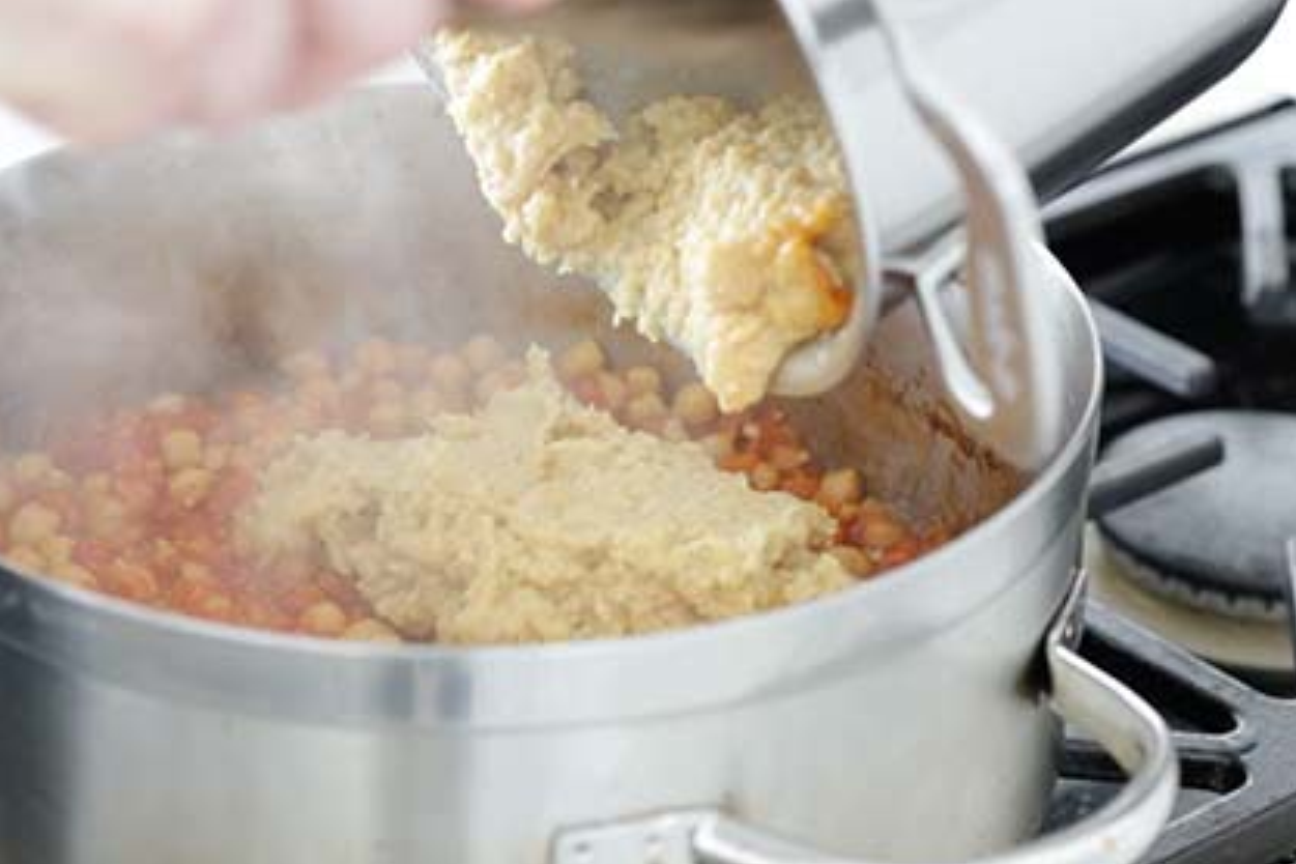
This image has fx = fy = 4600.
Actual length of the blended paste at (x=536, y=526), please. Answer in inches. Just the number.
5.0
Estimate the camera's range to the food in pot at (x=380, y=393). Answer in inches. Just the number.
41.6
Which is the far one, the blended paste at (x=536, y=526) or the pot handle at (x=989, y=219)?
blended paste
What's the camera depth reading for the pot rim at (x=464, y=669)? Answer in inches. Just the number.
31.7
